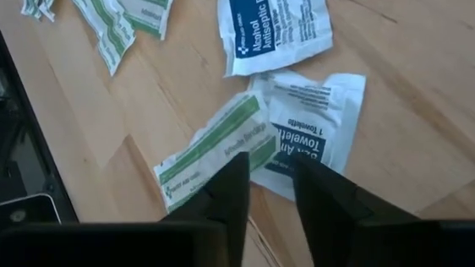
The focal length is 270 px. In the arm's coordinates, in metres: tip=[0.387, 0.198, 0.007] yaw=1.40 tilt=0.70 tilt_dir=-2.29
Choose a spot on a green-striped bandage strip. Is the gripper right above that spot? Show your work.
Green-striped bandage strip: pixel (219, 150)
Spot straight below the gripper: (286, 157)
Offset right in the image ~ -0.037 m
Offset up in the image ~ 0.000 m
Image right, in the arm's axes = (cos(yaw), sin(yaw)) = (cos(1.40), sin(1.40)) = (0.170, 0.985)
Image up, in the arm's axes = (-sin(yaw), cos(yaw)) = (-0.985, 0.170)
Move = offset right * image right + offset up * image up = -0.037 * (0.170, 0.985) + 0.000 * (-0.985, 0.170) = (-0.006, -0.036) m
New position = tip + move = (0.387, 0.198) + (-0.006, -0.036) = (0.381, 0.162) m
Length of the move = sqrt((-0.006)**2 + (-0.036)**2) = 0.036 m
Lined up (within 0.02 m)? 0.036 >= 0.02, so no
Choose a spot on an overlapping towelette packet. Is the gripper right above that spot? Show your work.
Overlapping towelette packet: pixel (315, 123)
Spot straight below the gripper: (286, 157)
Offset right in the image ~ 0.013 m
Offset up in the image ~ 0.015 m
Image right, in the arm's axes = (cos(yaw), sin(yaw)) = (cos(1.40), sin(1.40)) = (0.170, 0.985)
Image up, in the arm's axes = (-sin(yaw), cos(yaw)) = (-0.985, 0.170)
Move = offset right * image right + offset up * image up = 0.013 * (0.170, 0.985) + 0.015 * (-0.985, 0.170) = (-0.013, 0.015) m
New position = tip + move = (0.387, 0.198) + (-0.013, 0.015) = (0.374, 0.213) m
Length of the move = sqrt((-0.013)**2 + 0.015**2) = 0.01985 m
Lined up (within 0.02 m)? 0.01985 < 0.02, so yes
